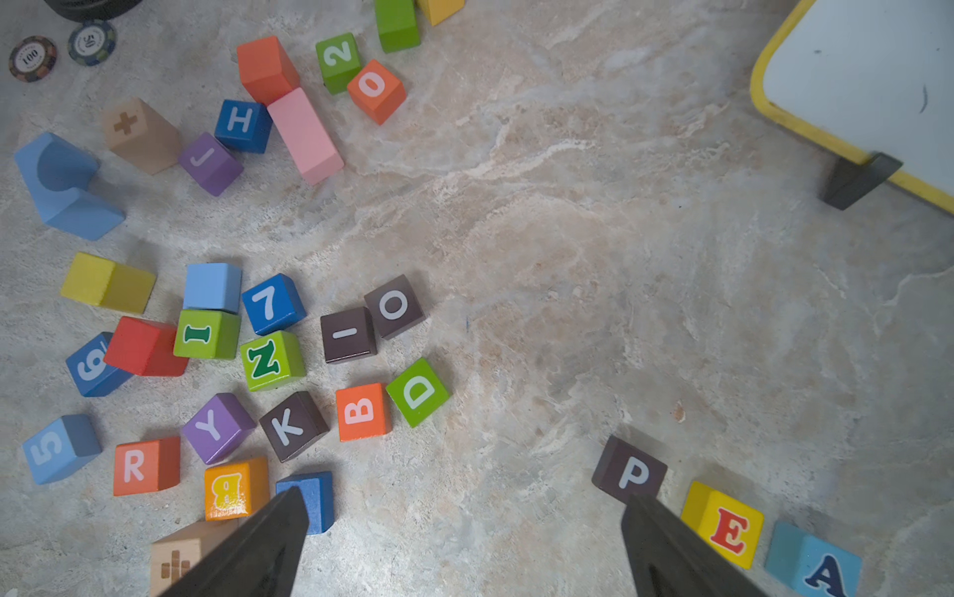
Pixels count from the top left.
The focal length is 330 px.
Could you tell me the width of the long pink block at 296,121 (metres)? Just the number. 0.030
How long is the long pink block at 296,121, measured along its longest visible side (metres)? Just the number. 0.065
Please report the distance between the lens and the whiteboard at 859,71. Answer in metres. Just the number. 0.184
Nearer to camera: the long pink block at 296,121, or the plain red cube at 144,341? plain red cube
